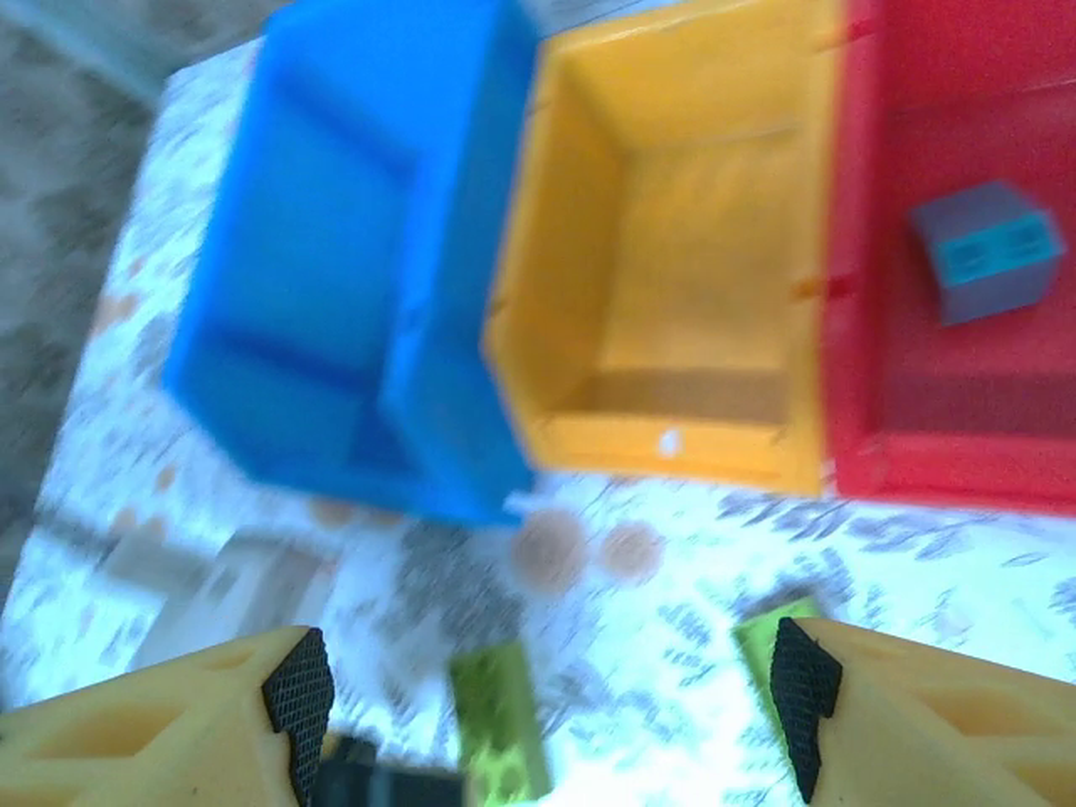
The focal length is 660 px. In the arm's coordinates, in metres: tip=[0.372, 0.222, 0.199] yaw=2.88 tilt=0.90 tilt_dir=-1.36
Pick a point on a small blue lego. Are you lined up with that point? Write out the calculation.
Small blue lego: at (996, 247)
Spot straight below the gripper: (794, 635)
Gap right in the picture ≈ 0.085 m
Gap up in the picture ≈ 0.116 m
Picture right, in the arm's axes = (cos(yaw), sin(yaw)) = (cos(2.88), sin(2.88)) = (-0.966, 0.259)
Picture up, in the arm's axes = (-sin(yaw), cos(yaw)) = (-0.259, -0.966)
Move = gap right × picture right + gap up × picture up = 0.085 × (-0.966, 0.259) + 0.116 × (-0.259, -0.966) = (-0.112, -0.090) m
Target = tip + move = (0.372, 0.222) + (-0.112, -0.090) = (0.260, 0.132) m
Length of the move = √((-0.112)² + (-0.090)²) = 0.144 m
Lined up (within 0.02 m)? 0.144 ≥ 0.02, so no
